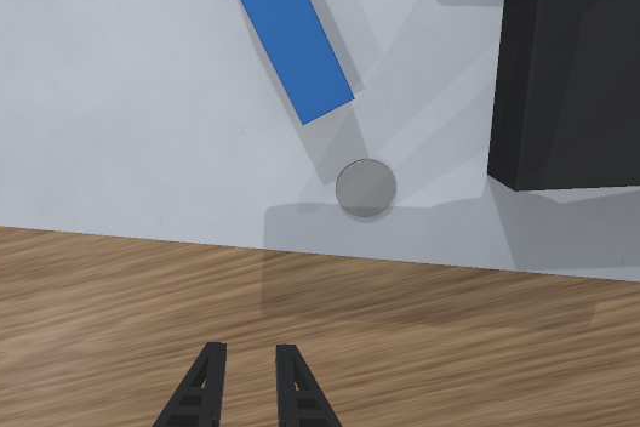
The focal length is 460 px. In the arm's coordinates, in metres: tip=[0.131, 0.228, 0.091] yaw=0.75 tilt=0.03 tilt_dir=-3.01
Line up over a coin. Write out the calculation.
Coin: at (365, 188)
Spot straight below the gripper: (256, 285)
Gap right in the image ≈ 0.042 m
Gap up in the image ≈ 0.047 m
Image right, in the arm's axes = (cos(yaw), sin(yaw)) = (cos(0.75), sin(0.75)) = (0.732, 0.682)
Image up, in the arm's axes = (-sin(yaw), cos(yaw)) = (-0.682, 0.732)
Move = gap right * image right + gap up * image up = 0.042 * (0.732, 0.682) + 0.047 * (-0.682, 0.732) = (-0.001, 0.063) m
Goal = tip + move = (0.131, 0.228) + (-0.001, 0.063) = (0.130, 0.291) m
Length of the move = sqrt((-0.001)^2 + 0.063^2) = 0.063 m
Lined up to begin with (within 0.02 m)? 0.063 >= 0.02, so no
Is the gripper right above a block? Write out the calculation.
Block: at (290, 29)
Spot straight below the gripper: (256, 285)
Gap right in the image ≈ 0.008 m
Gap up in the image ≈ 0.104 m
Image right, in the arm's axes = (cos(yaw), sin(yaw)) = (cos(0.75), sin(0.75)) = (0.732, 0.682)
Image up, in the arm's axes = (-sin(yaw), cos(yaw)) = (-0.682, 0.732)
Move = gap right * image right + gap up * image up = 0.008 * (0.732, 0.682) + 0.104 * (-0.682, 0.732) = (-0.065, 0.082) m
Goal = tip + move = (0.131, 0.228) + (-0.065, 0.082) = (0.066, 0.310) m
Length of the move = sqrt((-0.065)^2 + 0.082^2) = 0.105 m
Lined up (within 0.02 m)? 0.105 >= 0.02, so no
